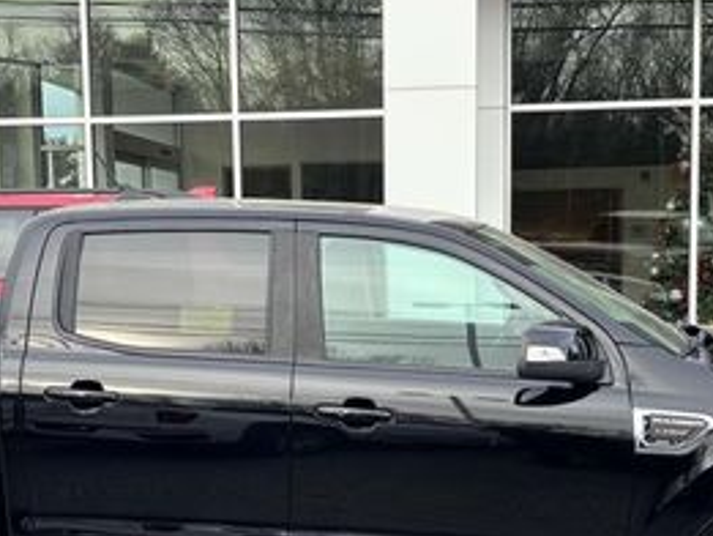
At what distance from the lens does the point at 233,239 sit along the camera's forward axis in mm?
4173

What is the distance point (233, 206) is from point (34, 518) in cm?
125

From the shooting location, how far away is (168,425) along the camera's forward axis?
3954 millimetres

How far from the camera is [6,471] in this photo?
159 inches

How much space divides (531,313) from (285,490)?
0.97 meters

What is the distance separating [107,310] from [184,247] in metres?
0.33

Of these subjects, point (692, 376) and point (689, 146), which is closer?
point (692, 376)

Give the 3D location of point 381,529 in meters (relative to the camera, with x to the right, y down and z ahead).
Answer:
(0.08, 0.83, 3.87)

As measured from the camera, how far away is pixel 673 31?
10.8 metres

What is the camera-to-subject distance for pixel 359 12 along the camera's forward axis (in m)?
11.2

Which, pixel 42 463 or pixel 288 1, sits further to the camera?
pixel 288 1

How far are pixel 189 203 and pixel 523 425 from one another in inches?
56.1

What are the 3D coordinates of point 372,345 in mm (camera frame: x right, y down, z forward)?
(53, 254, 3993)

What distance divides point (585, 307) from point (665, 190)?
7209 mm

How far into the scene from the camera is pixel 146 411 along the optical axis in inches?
156

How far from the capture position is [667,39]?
10.8 metres

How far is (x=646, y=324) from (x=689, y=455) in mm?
599

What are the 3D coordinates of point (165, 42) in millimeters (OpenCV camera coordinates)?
(-1762, -2061, 11565)

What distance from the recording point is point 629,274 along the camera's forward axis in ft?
35.6

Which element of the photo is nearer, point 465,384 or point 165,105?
point 465,384

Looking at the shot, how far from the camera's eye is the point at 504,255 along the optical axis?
13.4 feet
